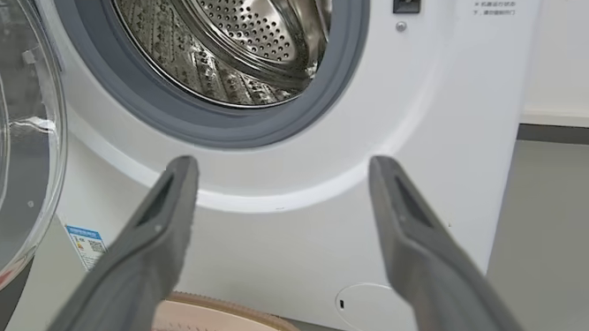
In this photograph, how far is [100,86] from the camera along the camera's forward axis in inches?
20.50

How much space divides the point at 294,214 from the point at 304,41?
417mm

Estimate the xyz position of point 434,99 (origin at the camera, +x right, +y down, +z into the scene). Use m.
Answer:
(0.122, -0.058, 0.389)

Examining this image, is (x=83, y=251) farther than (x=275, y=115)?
Yes

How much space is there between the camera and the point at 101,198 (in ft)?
2.019

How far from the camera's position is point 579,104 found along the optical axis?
3.124 ft

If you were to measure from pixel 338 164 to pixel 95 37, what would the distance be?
12.46 inches

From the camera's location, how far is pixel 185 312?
56.1 centimetres

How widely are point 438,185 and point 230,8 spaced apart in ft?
1.833

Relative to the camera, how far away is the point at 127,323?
2.87 inches

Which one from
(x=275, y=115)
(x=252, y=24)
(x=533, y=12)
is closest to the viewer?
(x=533, y=12)

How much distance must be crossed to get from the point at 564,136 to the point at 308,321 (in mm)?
740

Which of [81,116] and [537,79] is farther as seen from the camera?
[537,79]

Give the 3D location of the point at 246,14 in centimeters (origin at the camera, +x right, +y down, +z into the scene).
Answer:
(-9.2, -28.6, 81.6)

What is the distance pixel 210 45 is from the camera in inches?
32.64

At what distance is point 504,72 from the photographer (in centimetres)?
35.8

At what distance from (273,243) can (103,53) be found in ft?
1.017

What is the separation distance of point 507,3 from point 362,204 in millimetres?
242

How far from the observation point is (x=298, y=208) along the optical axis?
515 mm

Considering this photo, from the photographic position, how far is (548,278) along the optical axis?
722 millimetres

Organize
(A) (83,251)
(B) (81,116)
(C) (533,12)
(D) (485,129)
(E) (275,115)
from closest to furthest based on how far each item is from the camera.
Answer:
(C) (533,12) < (D) (485,129) < (E) (275,115) < (B) (81,116) < (A) (83,251)

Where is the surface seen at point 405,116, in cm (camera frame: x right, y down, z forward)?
(10.5, -4.7, 42.3)

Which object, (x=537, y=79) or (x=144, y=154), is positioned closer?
(x=144, y=154)
